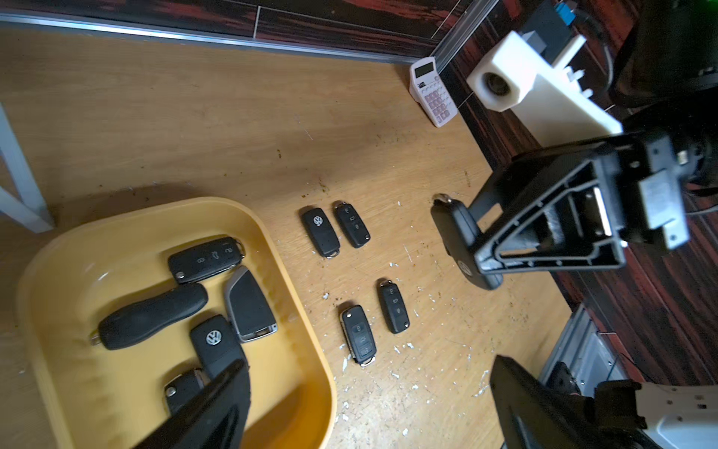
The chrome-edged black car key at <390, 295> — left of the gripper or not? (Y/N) N
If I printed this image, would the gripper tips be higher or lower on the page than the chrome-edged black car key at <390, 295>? lower
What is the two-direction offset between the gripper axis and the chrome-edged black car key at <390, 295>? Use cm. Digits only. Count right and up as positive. 3.3, -16.2
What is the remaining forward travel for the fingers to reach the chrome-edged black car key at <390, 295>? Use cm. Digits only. 22.5
